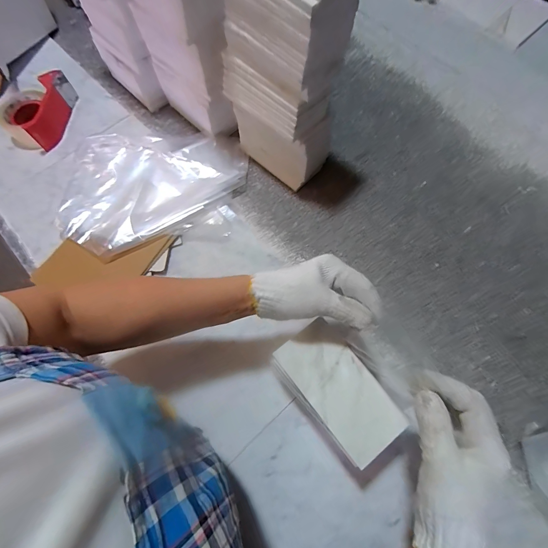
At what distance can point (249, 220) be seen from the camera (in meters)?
0.554

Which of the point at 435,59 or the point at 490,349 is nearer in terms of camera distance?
the point at 490,349

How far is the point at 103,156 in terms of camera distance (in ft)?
1.840

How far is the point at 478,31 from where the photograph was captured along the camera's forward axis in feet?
2.377

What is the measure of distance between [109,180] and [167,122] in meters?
0.190

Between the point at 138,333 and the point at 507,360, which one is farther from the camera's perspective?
the point at 507,360

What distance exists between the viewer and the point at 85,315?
0.302m

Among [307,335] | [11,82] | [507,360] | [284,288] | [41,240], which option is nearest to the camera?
[284,288]

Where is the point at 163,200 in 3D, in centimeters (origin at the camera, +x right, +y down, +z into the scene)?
(-18.8, -12.4, 53.3)

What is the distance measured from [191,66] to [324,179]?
28.5cm

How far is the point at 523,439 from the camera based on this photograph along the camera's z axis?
42.0 centimetres

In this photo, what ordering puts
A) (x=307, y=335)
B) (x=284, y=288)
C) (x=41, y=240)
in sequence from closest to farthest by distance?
(x=284, y=288) → (x=307, y=335) → (x=41, y=240)

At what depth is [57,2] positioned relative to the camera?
78.0 cm

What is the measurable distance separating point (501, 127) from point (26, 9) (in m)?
1.059

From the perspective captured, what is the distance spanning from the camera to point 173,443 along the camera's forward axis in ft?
0.758

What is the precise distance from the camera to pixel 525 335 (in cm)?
48.1

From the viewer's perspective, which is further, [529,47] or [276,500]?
[529,47]

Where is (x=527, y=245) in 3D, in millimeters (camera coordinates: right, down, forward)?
(431, -49, 534)

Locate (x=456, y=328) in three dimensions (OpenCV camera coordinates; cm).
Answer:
(28.0, 8.4, 48.3)

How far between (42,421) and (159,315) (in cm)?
16.2

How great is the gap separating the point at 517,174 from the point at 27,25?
1.112 metres

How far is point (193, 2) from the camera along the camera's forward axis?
1.340ft

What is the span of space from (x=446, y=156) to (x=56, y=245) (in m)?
0.727
